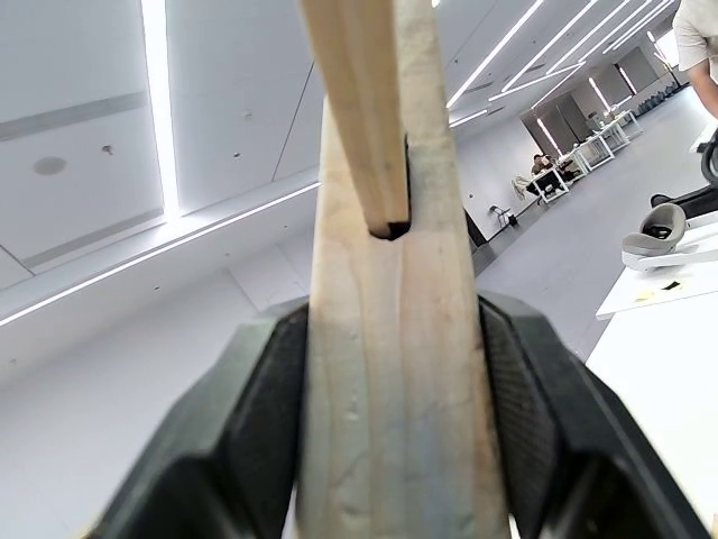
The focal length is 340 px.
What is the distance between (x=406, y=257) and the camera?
82 millimetres

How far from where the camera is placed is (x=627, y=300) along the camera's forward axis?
0.742m

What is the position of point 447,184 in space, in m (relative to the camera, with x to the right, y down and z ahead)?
(0.019, -0.027, 0.090)

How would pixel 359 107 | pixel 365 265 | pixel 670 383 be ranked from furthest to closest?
pixel 670 383, pixel 365 265, pixel 359 107

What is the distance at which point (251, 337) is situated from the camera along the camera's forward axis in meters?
0.067

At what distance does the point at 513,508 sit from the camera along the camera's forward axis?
66 millimetres

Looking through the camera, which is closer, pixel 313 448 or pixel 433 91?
pixel 313 448

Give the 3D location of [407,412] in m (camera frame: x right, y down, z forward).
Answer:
(0.007, 0.027, 0.071)

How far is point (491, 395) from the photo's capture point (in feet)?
0.239

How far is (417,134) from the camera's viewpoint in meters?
0.097

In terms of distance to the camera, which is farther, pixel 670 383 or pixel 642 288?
pixel 642 288

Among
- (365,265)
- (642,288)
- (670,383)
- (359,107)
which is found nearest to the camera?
(359,107)

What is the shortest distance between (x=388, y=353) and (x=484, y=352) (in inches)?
0.84

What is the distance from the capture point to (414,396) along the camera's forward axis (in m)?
0.072

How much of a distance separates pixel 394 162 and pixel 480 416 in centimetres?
5.5

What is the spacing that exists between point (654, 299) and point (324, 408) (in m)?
0.836

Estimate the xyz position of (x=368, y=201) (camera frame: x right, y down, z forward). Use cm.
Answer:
(-0.2, -1.9, 7.6)

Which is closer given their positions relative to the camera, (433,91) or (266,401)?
(266,401)

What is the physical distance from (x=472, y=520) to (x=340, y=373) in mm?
38

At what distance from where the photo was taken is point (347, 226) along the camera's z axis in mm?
87

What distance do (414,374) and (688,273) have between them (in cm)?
87.2

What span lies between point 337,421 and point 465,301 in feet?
0.127

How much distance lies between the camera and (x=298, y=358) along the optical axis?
0.074 metres
